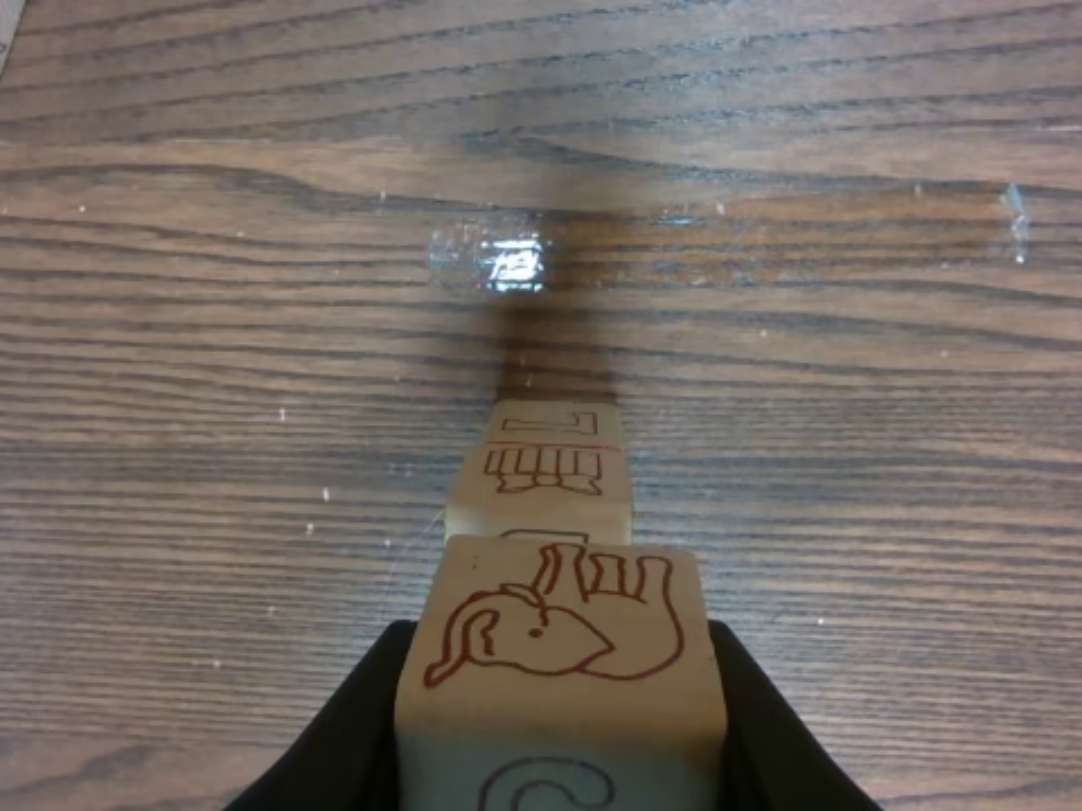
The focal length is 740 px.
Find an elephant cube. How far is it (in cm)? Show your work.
Location: (560, 694)
Opposite edges: (404, 673), (717, 673)
Size in pixels = 717 − 404 = 313 px
Real size ≈ 3.2 cm
Depth = focal length × real size ÷ size in pixels = 740 × 3.2 ÷ 313 = 7.6 cm
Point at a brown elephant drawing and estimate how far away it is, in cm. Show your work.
Location: (533, 627)
Opposite edges: (449, 618), (672, 608)
Size in pixels = √((672 − 449)² + (618 − 608)²) = 223 px
Real size ≈ 2.5 cm
Depth = focal length × real size ÷ size in pixels = 740 × 2.5 ÷ 223 = 8.3 cm
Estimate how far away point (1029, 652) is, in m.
0.185
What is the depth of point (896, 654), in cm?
18.7
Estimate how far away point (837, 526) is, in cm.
17.8
